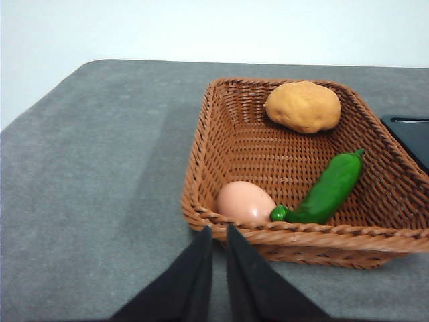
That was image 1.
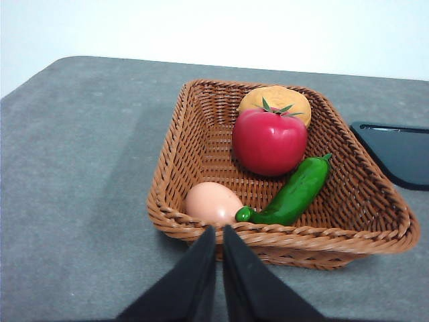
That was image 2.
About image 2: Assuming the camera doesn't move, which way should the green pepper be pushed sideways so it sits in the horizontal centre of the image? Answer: left
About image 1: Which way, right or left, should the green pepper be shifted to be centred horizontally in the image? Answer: left
